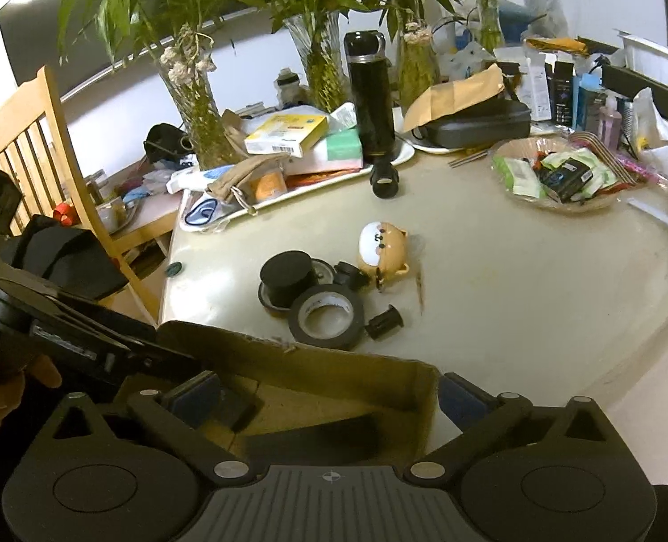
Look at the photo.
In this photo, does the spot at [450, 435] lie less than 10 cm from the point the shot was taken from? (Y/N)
N
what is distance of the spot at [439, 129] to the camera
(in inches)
20.4 in
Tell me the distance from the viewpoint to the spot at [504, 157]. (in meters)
0.490 m
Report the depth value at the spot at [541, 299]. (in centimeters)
30.0 cm
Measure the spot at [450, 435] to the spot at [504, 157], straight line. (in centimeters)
46.1 cm
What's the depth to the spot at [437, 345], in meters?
0.291 m
